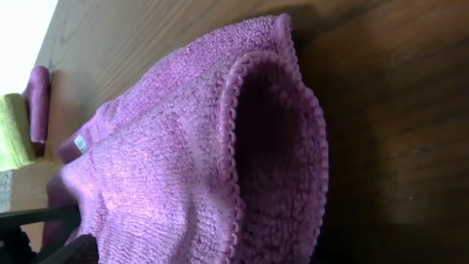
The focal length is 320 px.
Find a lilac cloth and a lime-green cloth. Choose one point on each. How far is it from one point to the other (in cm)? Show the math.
Lilac cloth: pixel (37, 94), depth ≈ 49.0 cm
Lime-green cloth: pixel (7, 117), depth ≈ 48.1 cm
Difference across the image ≈ 5.6 cm
Depth difference = 49.0 - 48.1 = 0.9 cm
Total distance = sqrt(difference across the image^2 + depth difference^2) = sqrt(5.6^2 + 0.9^2) = 5.7 cm
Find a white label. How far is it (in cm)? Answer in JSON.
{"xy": [80, 142], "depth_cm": 27.8}
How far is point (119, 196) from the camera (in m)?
0.17
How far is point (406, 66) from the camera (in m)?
0.08
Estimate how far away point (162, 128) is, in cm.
11.1
